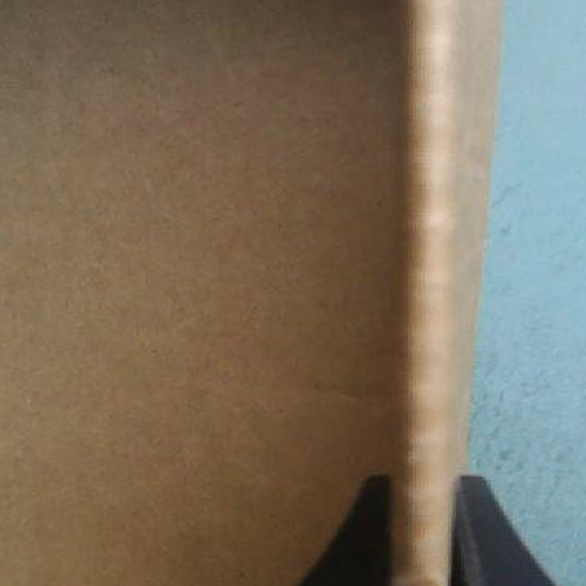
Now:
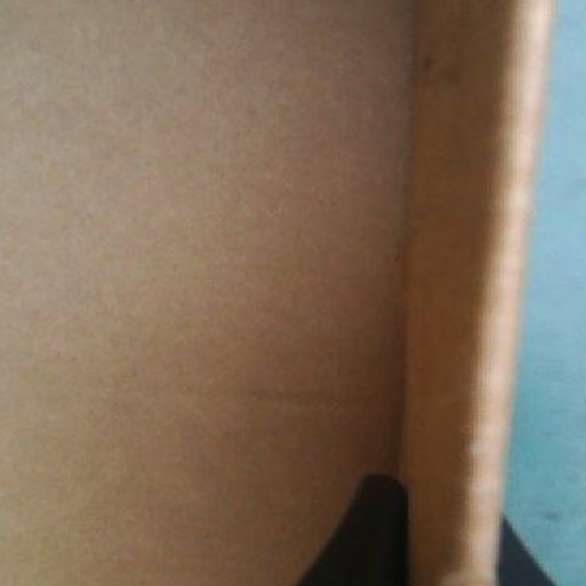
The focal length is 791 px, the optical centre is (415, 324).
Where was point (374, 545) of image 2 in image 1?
on the gripper
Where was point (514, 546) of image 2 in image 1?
on the gripper
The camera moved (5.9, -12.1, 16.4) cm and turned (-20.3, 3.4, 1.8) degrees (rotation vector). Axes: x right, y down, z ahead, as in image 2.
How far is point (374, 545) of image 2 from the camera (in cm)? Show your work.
Match in image 1: it moves with the camera, so can't triangulate
Depth ≈ 9.5 cm
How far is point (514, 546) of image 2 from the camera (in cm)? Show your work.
Match in image 1: it moves with the camera, so can't triangulate
Depth ≈ 9.7 cm
